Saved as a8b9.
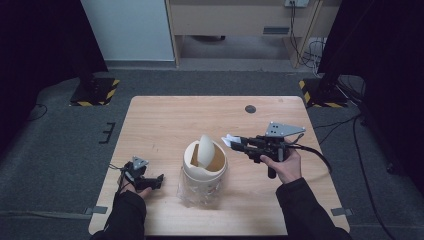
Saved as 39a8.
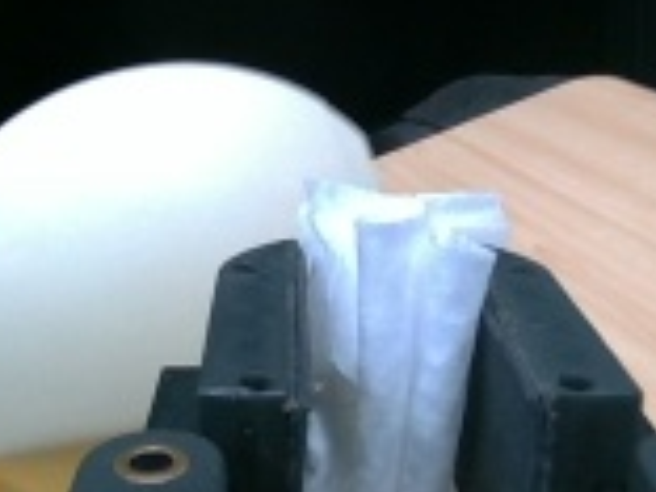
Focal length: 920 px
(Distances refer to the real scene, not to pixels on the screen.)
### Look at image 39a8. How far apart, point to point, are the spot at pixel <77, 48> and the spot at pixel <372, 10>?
18.2 inches

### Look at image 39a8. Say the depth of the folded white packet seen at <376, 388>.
3.6 inches

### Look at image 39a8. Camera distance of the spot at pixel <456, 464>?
3.7 inches

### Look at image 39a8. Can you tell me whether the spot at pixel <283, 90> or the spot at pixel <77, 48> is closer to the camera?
The spot at pixel <283, 90>

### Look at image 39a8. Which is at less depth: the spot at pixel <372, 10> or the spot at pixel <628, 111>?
The spot at pixel <628, 111>

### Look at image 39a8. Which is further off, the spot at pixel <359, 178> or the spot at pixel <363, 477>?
The spot at pixel <359, 178>

